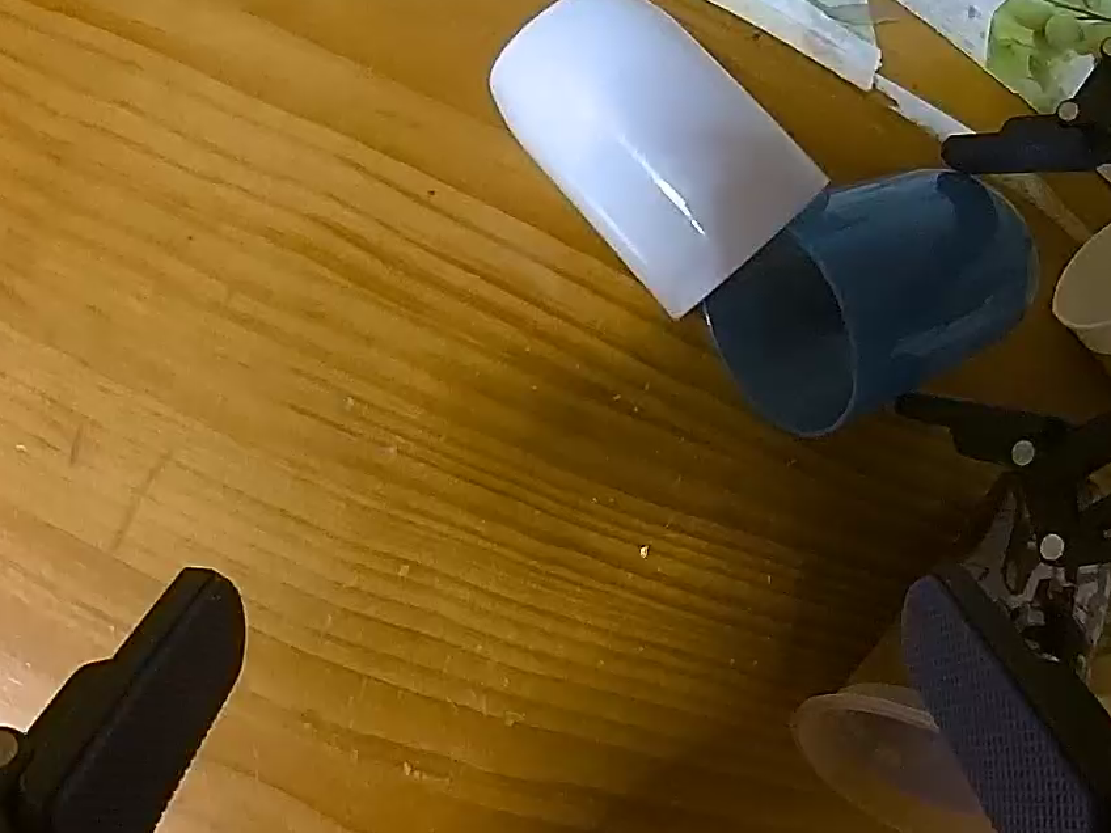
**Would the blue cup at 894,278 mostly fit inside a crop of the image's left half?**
No.

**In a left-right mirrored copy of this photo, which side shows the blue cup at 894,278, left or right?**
Left.

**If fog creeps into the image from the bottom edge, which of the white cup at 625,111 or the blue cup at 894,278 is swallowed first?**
The blue cup.

